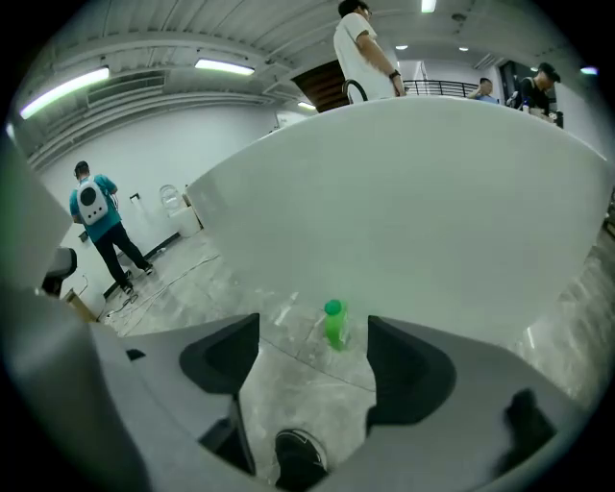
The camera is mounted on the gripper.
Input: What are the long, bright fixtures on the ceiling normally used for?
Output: They are used to light up the room.
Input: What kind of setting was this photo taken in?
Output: A large indoor room
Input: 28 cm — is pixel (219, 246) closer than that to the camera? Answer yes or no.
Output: no
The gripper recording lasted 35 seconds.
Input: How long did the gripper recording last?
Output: 35 seconds
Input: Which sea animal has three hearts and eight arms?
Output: The octopus
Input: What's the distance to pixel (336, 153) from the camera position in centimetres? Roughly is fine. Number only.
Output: 20
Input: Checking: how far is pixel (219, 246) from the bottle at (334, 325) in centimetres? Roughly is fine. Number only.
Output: 68
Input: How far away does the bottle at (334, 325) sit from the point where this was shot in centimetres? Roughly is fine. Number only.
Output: 31
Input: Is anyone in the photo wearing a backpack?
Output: Yes, the person on the left is wearing one.
